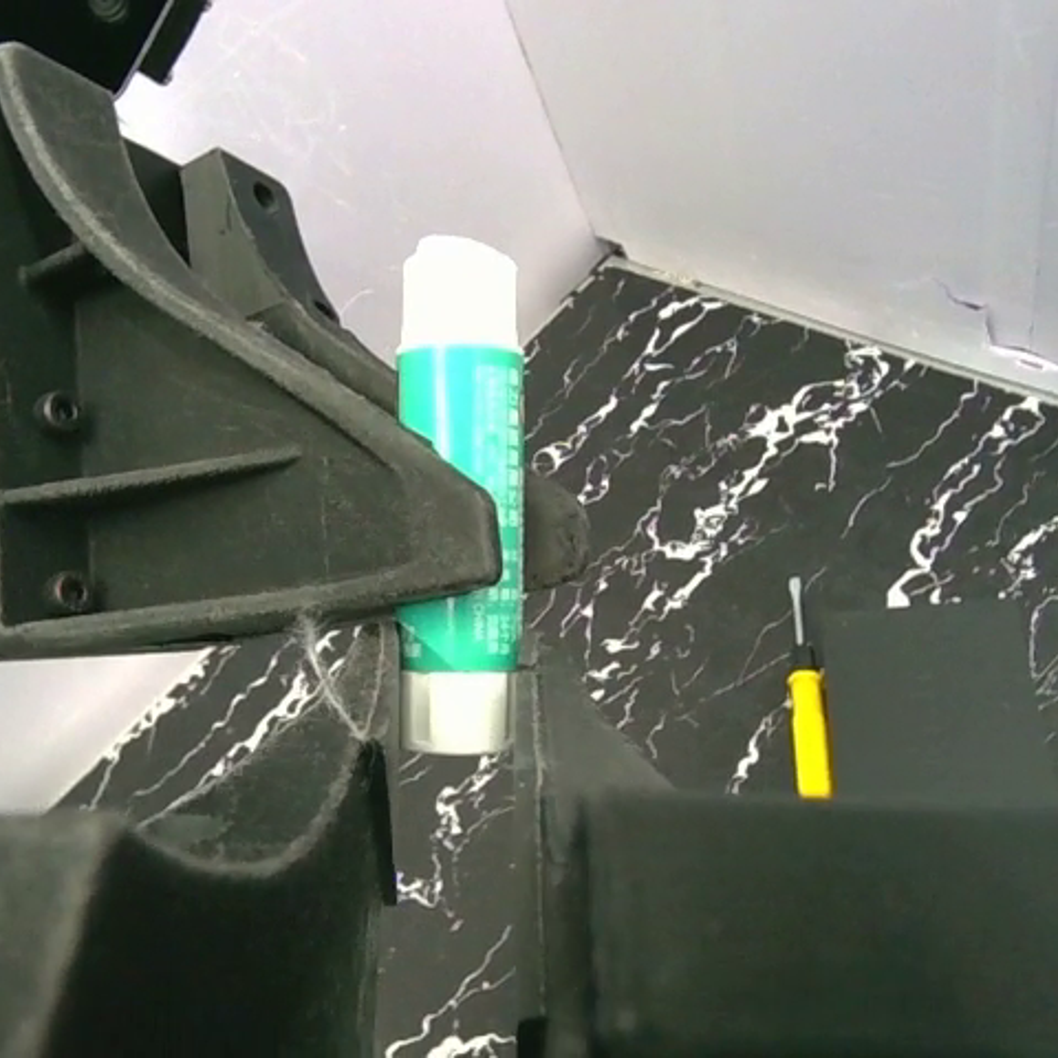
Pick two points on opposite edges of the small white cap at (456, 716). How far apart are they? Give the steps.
True size ≈ 1.2 cm
Opposite edges: (456, 673), (456, 754)
Size in the image = 754 − 673 = 81 px
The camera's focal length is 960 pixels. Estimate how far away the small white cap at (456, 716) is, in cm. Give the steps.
Depth = focal length × true size / size in the image = 960 × 1.2 / 81 = 14.2 cm
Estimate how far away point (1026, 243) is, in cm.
55.5
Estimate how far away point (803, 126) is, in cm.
61.4
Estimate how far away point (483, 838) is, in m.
0.551
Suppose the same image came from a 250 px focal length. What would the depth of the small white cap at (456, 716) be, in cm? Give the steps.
Depth = focal length × true size / size in the image = 250 × 1.2 / 81 = 3.7 cm
